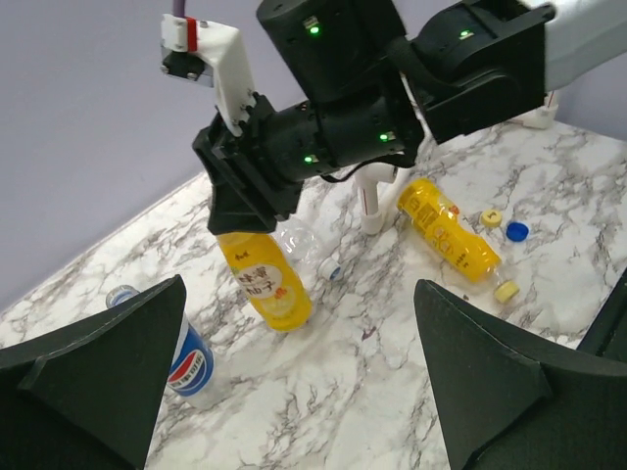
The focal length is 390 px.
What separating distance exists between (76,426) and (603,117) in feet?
3.055

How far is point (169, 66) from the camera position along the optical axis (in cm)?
25.6

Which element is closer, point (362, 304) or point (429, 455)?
point (429, 455)

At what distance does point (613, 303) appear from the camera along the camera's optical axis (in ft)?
1.645

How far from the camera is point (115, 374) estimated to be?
0.095 metres

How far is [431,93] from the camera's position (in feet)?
0.760

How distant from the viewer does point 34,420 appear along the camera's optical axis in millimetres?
69

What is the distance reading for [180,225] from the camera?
2.367ft

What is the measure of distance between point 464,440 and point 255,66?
833 mm

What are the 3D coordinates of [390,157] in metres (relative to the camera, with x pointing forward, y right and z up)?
(0.286, 0.055, 0.062)

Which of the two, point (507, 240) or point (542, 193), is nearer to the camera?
point (507, 240)

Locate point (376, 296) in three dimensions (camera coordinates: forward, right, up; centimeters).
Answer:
(56.2, 8.7, -8.3)

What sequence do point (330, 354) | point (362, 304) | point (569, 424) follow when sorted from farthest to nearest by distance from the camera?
1. point (362, 304)
2. point (330, 354)
3. point (569, 424)

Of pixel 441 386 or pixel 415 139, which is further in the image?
pixel 415 139

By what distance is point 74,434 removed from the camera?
0.081 metres

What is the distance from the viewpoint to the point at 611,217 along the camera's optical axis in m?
0.586

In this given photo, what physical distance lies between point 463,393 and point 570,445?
42 mm

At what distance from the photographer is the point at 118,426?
96 millimetres

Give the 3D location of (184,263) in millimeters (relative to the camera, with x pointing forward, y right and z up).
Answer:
(658, -227, -41)

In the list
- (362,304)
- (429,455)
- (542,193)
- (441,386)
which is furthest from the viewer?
(542,193)

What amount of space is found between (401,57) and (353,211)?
0.457 metres

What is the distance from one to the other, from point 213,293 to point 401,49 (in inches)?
19.09

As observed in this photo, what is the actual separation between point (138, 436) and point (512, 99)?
0.252m
